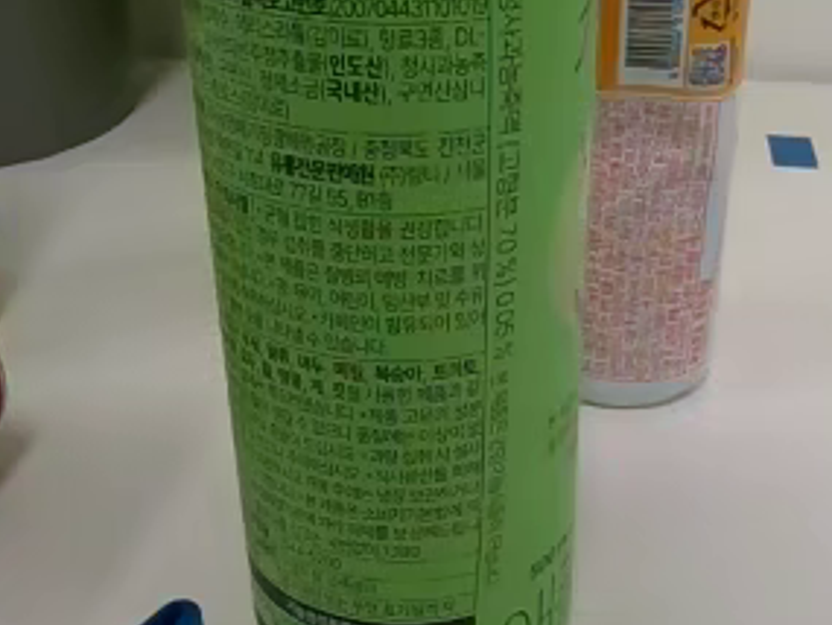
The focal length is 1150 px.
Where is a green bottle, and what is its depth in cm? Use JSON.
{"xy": [389, 89], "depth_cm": 15.2}
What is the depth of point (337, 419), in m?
0.178
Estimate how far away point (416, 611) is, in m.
0.196
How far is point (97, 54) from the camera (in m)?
0.475
